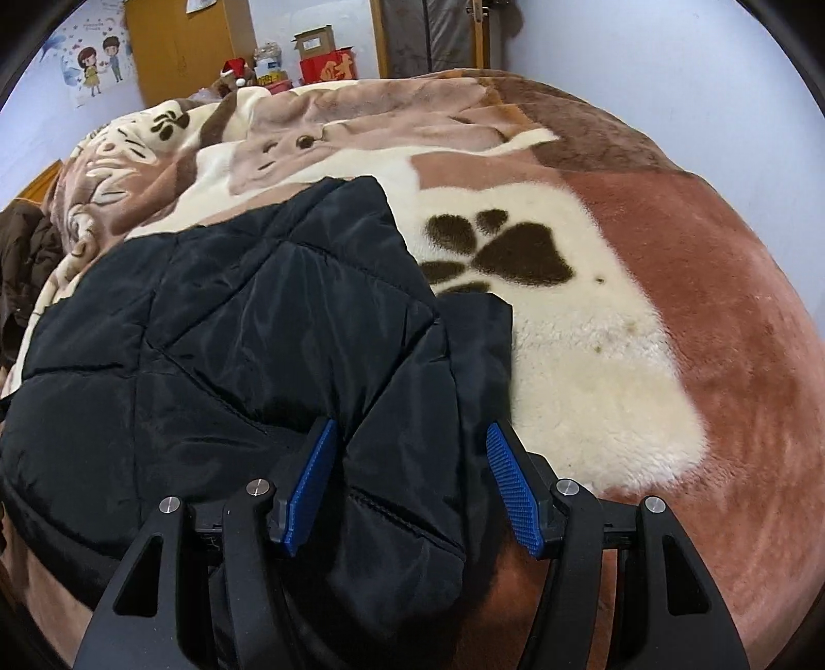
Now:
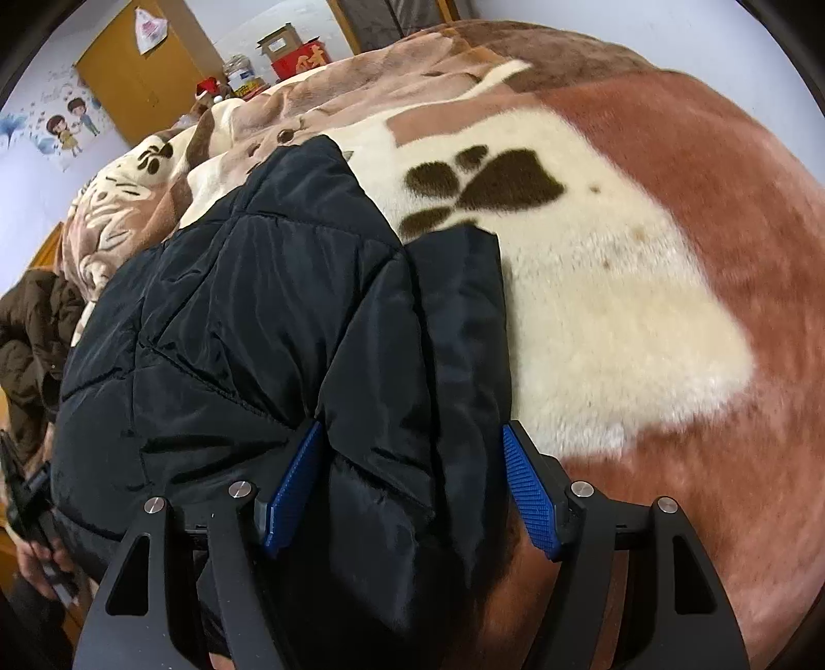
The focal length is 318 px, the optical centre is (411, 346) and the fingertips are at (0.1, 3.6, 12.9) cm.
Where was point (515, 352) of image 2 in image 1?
[511, 412]
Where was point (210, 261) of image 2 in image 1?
[242, 278]
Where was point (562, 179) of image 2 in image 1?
[572, 262]
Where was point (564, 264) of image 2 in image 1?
[563, 343]
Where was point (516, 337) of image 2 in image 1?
[514, 399]
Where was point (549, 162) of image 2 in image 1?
[562, 243]
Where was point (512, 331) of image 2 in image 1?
[512, 393]
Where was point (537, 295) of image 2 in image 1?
[535, 365]
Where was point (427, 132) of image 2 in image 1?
[451, 182]
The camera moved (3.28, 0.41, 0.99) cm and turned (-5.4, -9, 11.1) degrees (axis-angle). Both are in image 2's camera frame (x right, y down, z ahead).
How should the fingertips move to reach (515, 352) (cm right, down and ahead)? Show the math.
Match in image 1: (511, 412)
Lens distortion: small
With the camera's turn undone = (511, 412) rotated by (5.4, 9, -11.1) degrees = (576, 358)
Shift in x = 576 - 515 = 61 px
Pixels from centre = 576 - 411 = 165 px
Depth = (focal length * move right - pixels from centre * move ahead) / shift = (318 * 3.28 - 165 * 0.99) / 61 = (1043.04 - 163.35) / 61 = 879.69 / 61 = 14.4 cm
Right of the camera ~ 4.9 cm
Down from the camera ~ 0.3 cm
Offset = (right, down, depth) - fingertips = (4.9, 0.3, 14.4) - (0.1, 3.6, 12.9) = (4.8, -3.3, 1.5) cm
Between the fingers? no
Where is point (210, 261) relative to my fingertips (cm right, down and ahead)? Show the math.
Match in image 1: (242, 278)
Lens distortion: too large to triangulate
Depth ~ 15.9 cm
Right of the camera ~ -12.1 cm
Down from the camera ~ -5.1 cm
Offset = (right, down, depth) - fingertips = (-12.1, -5.1, 15.9) - (0.1, 3.6, 12.9) = (-12.2, -8.7, 3.0) cm
Between the fingers? no
